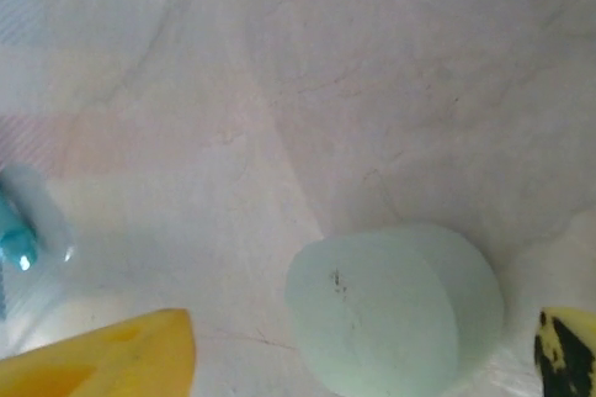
jaw tips to the pale green charging case at (393, 312) forward along the approach axis ... 0.4 inches.
